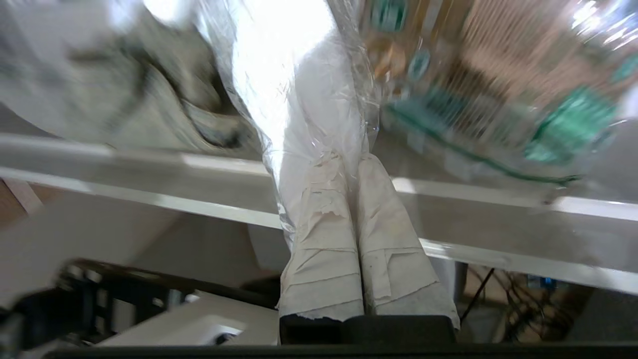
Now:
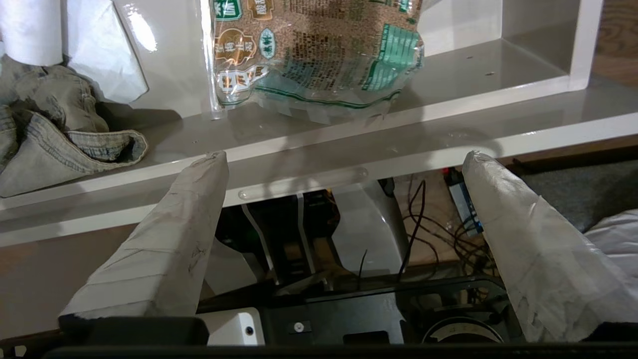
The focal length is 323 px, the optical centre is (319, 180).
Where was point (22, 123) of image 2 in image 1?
[144, 80]
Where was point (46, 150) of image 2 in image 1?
[161, 115]
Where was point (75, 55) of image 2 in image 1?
[205, 17]
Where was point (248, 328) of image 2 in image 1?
hidden
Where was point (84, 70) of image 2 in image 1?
[209, 34]
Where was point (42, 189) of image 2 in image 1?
[148, 150]
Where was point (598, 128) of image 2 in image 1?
out of view
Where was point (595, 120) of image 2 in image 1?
out of view
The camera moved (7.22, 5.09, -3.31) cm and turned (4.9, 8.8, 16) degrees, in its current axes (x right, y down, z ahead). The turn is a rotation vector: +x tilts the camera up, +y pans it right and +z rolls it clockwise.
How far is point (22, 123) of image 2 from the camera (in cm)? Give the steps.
Match in image 1: (144, 80)
Lens distortion: small
With the camera's turn undone = (144, 80) rotated by (-4.9, -8.8, -16) degrees = (58, 164)
Shift in y = 164 - 123 = 41 px
Pixels from centre = 164 - 180 = -16 px
Depth = (focal length * move down - pixels from centre * move ahead) / shift = (323 * 5.09 - (-16) * (-3.31)) / 41 = (1644.07 - 52.96) / 41 = 1591.11 / 41 = 38.8 cm
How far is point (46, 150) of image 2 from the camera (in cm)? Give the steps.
Match in image 1: (161, 115)
Lens distortion: small
With the camera's turn undone = (161, 115) rotated by (-4.9, -8.8, -16) degrees = (87, 195)
Shift in y = 195 - 150 = 45 px
Pixels from centre = 195 - 180 = 15 px
Depth = (focal length * move down - pixels from centre * move ahead) / shift = (323 * 5.09 - 15 * (-3.31)) / 45 = (1644.07 - (-49.65)) / 45 = 1693.72 / 45 = 37.6 cm
